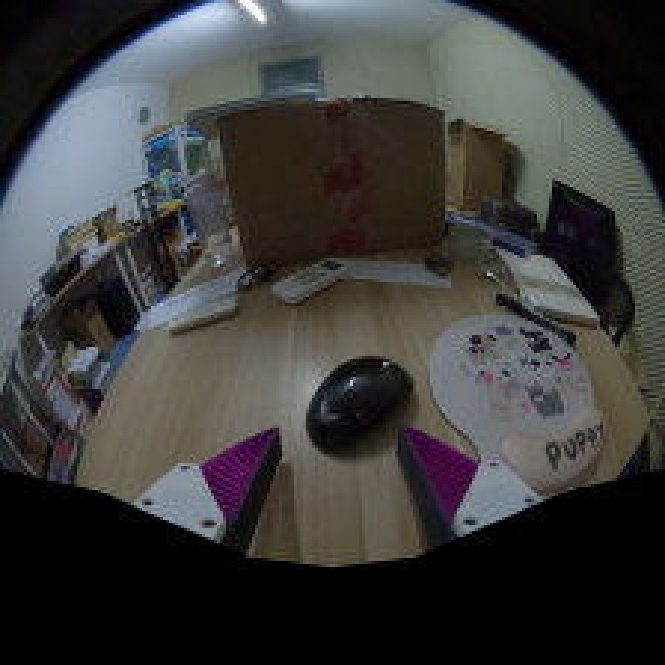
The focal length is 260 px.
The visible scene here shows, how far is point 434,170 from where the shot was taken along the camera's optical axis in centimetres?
40.2

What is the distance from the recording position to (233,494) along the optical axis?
84 mm

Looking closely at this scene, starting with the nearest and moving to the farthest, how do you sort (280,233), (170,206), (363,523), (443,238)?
(363,523) < (280,233) < (443,238) < (170,206)

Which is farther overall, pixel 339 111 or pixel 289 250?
pixel 289 250

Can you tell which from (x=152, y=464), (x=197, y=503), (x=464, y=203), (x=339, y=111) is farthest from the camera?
(x=464, y=203)

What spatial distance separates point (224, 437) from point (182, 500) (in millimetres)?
152

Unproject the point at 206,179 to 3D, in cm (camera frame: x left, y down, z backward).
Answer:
(26.9, -32.3, -43.2)

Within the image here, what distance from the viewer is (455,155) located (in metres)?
1.685

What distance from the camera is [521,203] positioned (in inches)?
58.90

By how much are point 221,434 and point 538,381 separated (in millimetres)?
333

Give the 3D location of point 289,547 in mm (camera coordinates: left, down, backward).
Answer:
(31, 152, -132)

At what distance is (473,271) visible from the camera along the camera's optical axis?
41.6cm

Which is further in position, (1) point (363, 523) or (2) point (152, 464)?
(2) point (152, 464)

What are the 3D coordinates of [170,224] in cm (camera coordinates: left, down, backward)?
(187.2, -124.3, -237.1)

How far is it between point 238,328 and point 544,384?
15.47 inches

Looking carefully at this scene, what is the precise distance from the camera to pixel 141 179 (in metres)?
2.114

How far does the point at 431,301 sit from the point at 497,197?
6.063 ft

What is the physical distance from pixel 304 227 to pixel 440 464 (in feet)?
1.425

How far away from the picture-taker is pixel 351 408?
0.646 feet

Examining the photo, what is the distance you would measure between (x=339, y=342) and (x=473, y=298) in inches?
8.56

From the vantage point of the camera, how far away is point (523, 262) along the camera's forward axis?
41.1cm

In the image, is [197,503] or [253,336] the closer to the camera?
[197,503]

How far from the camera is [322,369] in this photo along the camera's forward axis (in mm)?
270
